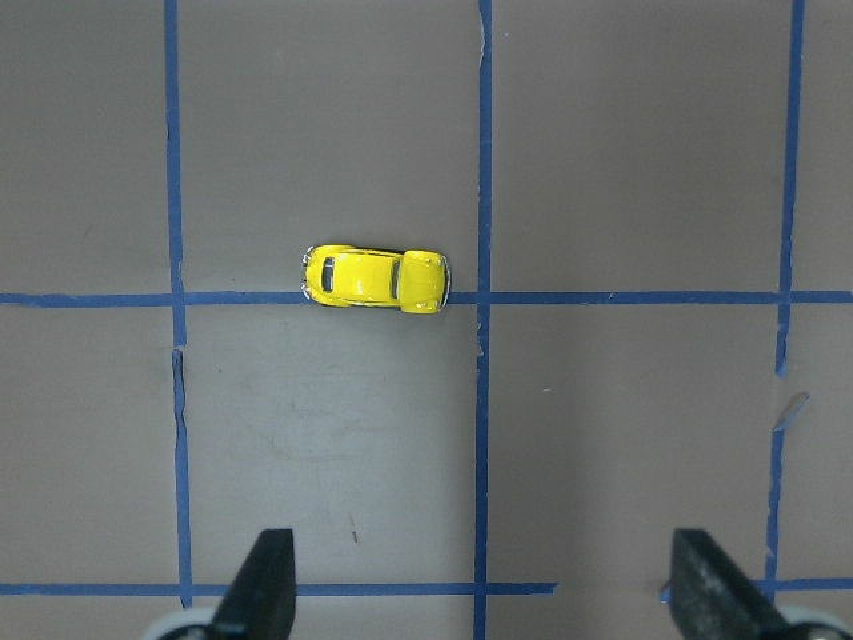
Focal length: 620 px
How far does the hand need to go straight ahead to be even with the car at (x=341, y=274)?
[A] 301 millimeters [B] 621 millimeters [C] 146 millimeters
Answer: A
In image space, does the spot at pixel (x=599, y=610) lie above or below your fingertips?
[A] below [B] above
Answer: A
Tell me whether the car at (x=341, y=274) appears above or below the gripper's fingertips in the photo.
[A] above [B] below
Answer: A
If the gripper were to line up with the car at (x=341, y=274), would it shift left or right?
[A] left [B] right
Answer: A
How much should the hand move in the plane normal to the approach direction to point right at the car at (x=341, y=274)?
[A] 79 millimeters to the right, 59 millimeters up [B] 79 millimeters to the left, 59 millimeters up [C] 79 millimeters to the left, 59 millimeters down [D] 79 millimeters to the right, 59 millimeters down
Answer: B
